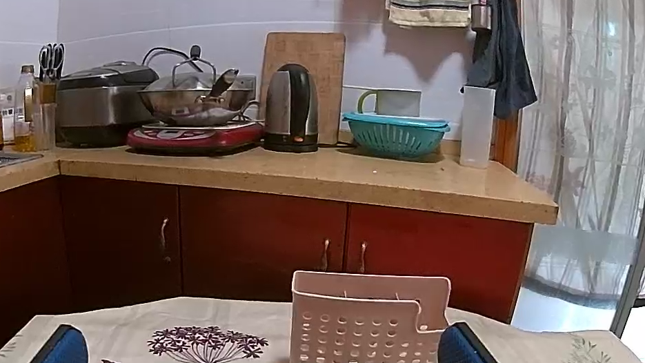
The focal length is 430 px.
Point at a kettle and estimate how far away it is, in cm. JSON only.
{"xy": [292, 96], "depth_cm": 106.4}
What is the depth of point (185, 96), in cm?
103.8
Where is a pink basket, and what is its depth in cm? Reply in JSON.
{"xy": [365, 336], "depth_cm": 44.3}
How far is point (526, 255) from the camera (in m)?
0.72
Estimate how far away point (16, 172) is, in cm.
85.9
